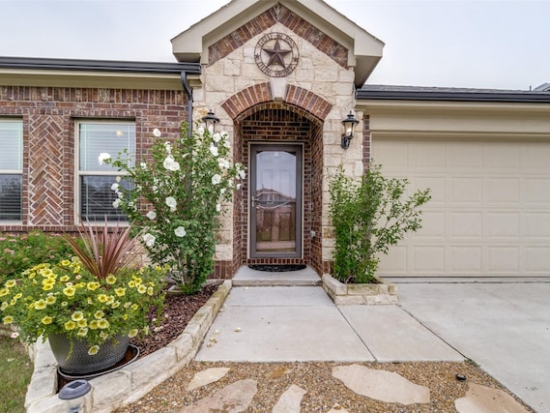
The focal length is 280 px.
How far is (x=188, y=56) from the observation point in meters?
3.86

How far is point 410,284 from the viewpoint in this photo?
4.20 meters

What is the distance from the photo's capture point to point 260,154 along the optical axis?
5.07m

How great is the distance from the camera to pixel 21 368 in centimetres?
219

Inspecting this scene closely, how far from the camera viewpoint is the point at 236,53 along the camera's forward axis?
3.99m

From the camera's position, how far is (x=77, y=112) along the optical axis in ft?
13.1

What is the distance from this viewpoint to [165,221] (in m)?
3.06

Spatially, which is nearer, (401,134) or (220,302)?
(220,302)

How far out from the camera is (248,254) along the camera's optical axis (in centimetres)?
501

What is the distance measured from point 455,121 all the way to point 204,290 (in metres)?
4.48

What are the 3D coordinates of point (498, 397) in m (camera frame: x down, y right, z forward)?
(1.18, 1.38, 1.72)

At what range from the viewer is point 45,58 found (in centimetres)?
366

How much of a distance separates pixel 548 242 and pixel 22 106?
833 cm

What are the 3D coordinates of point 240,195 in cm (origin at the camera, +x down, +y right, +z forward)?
(-18, -59, 481)

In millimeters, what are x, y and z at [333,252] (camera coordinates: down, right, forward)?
(644, 821, 3887)

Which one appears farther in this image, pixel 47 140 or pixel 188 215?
pixel 47 140

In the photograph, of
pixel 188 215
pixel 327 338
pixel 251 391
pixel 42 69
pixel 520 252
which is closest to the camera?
pixel 251 391

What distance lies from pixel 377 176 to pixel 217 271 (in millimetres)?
2510

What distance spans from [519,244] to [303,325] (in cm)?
425

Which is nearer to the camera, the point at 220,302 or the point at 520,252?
the point at 220,302

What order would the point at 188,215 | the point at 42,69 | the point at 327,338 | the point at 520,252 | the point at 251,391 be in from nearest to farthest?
the point at 251,391 < the point at 327,338 < the point at 188,215 < the point at 42,69 < the point at 520,252

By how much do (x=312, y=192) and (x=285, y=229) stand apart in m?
0.84

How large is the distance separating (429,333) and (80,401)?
2706mm
